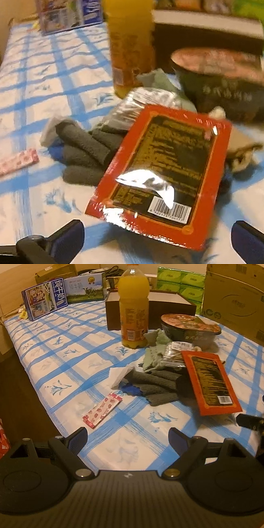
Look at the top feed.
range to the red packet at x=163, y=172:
0.250 m
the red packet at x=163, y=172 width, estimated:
0.109 m
